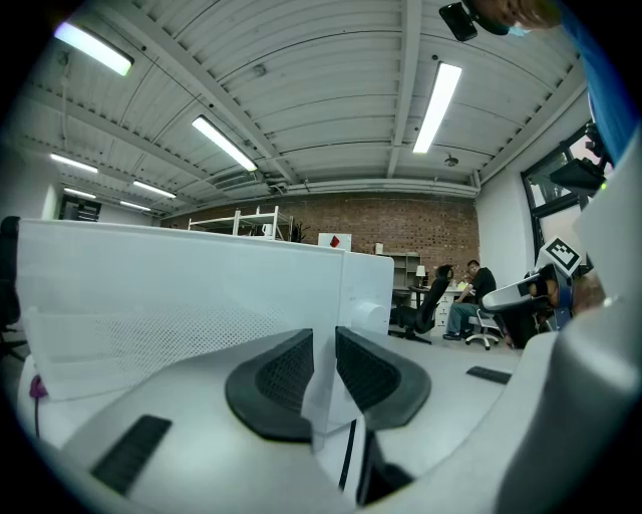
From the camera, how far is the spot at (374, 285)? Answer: Depth: 15.1cm.
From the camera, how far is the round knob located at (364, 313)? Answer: Depth: 13.3cm.
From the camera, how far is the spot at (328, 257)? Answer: Depth: 14.6cm.
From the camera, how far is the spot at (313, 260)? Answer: Depth: 14.3cm.
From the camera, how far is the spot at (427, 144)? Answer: Depth: 137.5cm.
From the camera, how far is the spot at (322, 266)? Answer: Depth: 14.4cm.
